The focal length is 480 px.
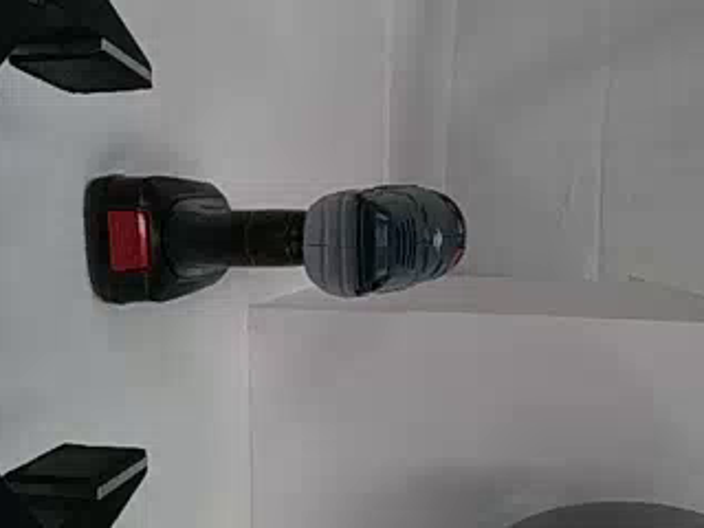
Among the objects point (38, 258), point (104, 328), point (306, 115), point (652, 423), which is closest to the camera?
point (38, 258)

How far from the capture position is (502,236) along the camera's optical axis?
898 millimetres

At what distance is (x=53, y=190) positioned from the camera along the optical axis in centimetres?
22.7

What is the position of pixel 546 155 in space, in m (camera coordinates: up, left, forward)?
(0.204, -0.365, 0.869)

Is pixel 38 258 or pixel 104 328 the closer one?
pixel 38 258

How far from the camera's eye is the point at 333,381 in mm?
379

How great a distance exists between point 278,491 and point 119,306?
0.221m

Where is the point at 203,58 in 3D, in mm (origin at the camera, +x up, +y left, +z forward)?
(146, 105, 342)

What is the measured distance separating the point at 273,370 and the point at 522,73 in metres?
0.759

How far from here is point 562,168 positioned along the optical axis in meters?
0.862

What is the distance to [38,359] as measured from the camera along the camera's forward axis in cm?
21.9

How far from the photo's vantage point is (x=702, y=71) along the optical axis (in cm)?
79.2

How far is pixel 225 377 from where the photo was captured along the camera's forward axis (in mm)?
367

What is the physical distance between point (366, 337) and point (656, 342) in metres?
0.207

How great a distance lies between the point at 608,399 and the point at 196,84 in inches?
14.29

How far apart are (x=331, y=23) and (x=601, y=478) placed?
1.938ft

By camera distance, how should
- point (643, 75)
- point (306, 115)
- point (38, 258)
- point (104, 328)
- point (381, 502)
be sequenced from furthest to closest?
point (643, 75) → point (306, 115) → point (381, 502) → point (104, 328) → point (38, 258)

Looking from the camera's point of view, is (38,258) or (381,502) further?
(381,502)

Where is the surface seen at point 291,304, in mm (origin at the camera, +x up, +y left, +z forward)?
(-35, 51, 407)

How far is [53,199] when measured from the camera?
0.743ft

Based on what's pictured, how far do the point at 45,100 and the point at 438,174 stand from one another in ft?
2.538

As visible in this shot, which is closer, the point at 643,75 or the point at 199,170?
the point at 199,170

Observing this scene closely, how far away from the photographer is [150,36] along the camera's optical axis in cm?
29.0
